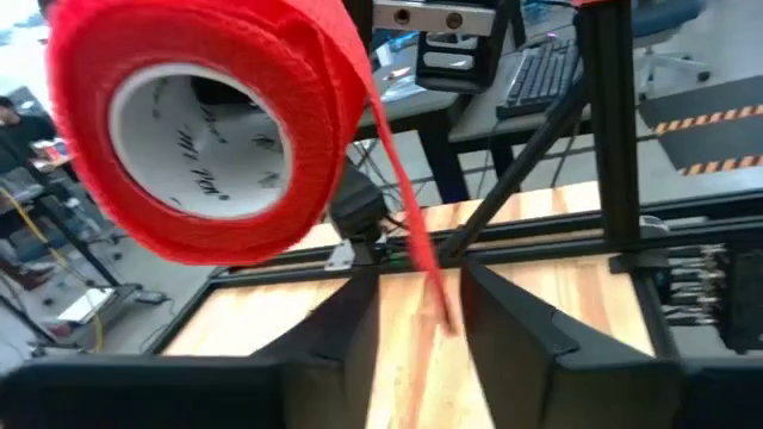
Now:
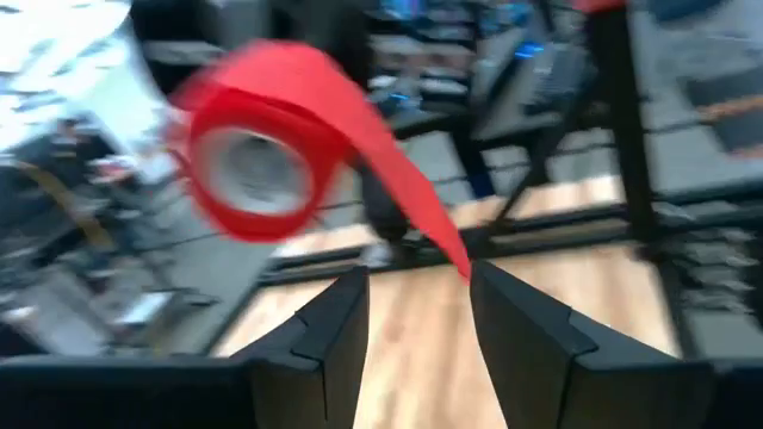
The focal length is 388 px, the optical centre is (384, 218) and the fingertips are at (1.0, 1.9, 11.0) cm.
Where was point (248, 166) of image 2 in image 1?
[188, 140]
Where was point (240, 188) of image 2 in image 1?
[190, 179]
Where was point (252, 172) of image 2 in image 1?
[194, 151]
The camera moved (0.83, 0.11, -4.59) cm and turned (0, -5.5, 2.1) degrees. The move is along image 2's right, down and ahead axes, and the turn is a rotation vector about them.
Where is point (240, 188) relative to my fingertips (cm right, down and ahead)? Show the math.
In image 1: (190, 179)
Lens distortion: small
Corrected for the turn = (190, 179) rotated by (0, 5.5, -2.1) degrees = (233, 187)
Parallax in x = 233 - 240 = -7 px, too small to triangulate
Estimated depth ≈ 12.0 cm
Right of the camera = (x - centre x) * depth / focal length = (240 - 384) * 12.0 / 388 = -4.5 cm
Down from the camera = (y - centre y) * depth / focal length = (188 - 218) * 12.0 / 388 = -0.9 cm
From the fingertips = (right, down, depth) - fingertips = (-4.5, -0.9, 12.0) - (1.0, 1.9, 11.0) = (-5.5, -2.8, 1.0) cm
Would closing now pinch that exact spot? no
